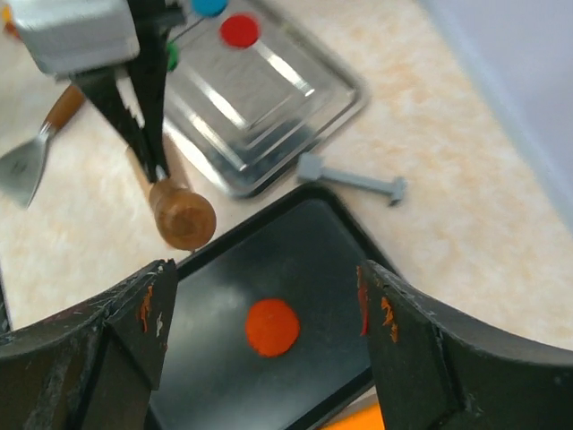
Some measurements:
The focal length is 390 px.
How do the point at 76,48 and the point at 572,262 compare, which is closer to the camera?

the point at 76,48

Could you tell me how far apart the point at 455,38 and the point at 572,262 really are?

approximately 36.1 cm

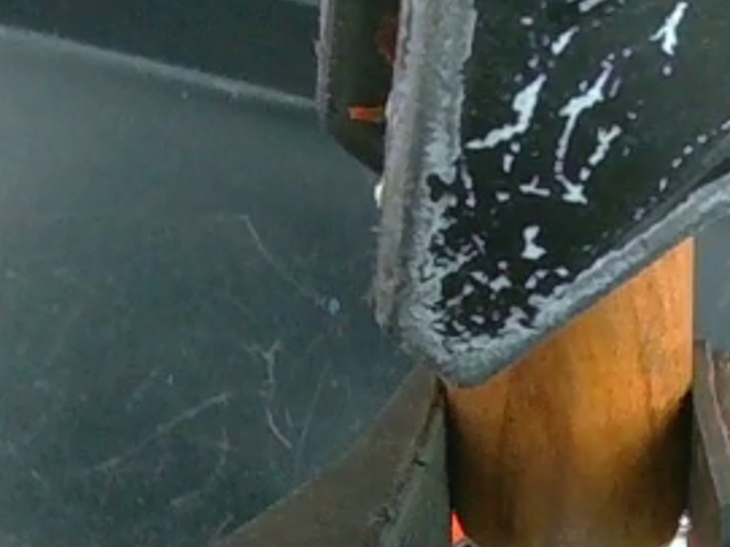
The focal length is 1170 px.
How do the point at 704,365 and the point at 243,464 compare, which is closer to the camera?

the point at 704,365

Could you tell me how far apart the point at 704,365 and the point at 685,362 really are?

approximately 1.2 cm

